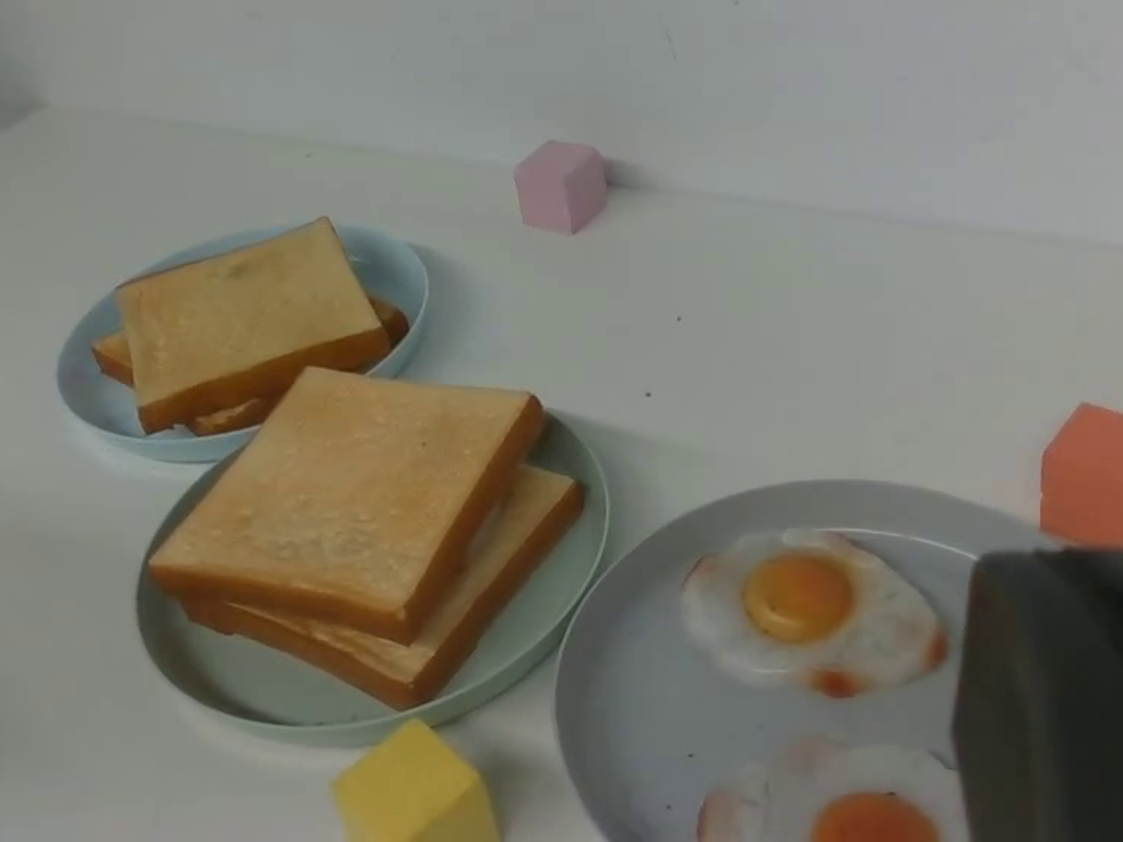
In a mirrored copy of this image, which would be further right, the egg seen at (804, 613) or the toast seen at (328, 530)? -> The toast.
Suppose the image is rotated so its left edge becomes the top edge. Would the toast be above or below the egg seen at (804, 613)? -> Above.
